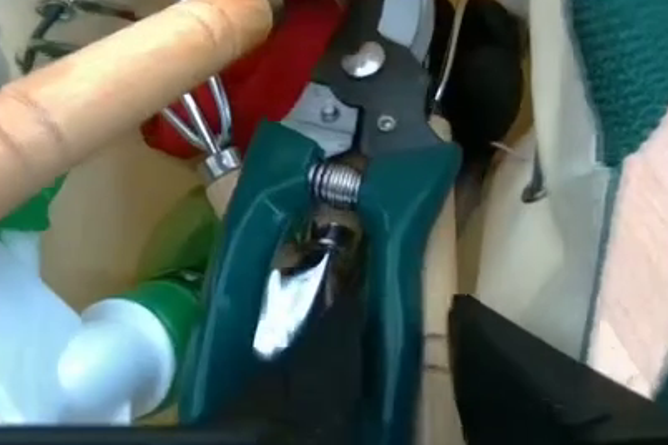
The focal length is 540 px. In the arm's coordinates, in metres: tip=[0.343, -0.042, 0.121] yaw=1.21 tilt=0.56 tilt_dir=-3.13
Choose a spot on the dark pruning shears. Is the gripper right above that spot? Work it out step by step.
Dark pruning shears: pixel (394, 221)
Spot straight below the gripper: (400, 314)
Offset right in the image ≈ -0.001 m
Offset up in the image ≈ 0.019 m
Image right, in the arm's axes = (cos(yaw), sin(yaw)) = (cos(1.21), sin(1.21)) = (0.353, 0.936)
Image up, in the arm's axes = (-sin(yaw), cos(yaw)) = (-0.936, 0.353)
Move = offset right × image right + offset up × image up = -0.001 × (0.353, 0.936) + 0.019 × (-0.936, 0.353) = (-0.018, 0.006) m
Target = tip + move = (0.343, -0.042) + (-0.018, 0.006) = (0.325, -0.036) m
Length of the move = √((-0.018)² + 0.006²) = 0.019 m
Lined up (within 0.02 m)? 0.019 < 0.02, so yes
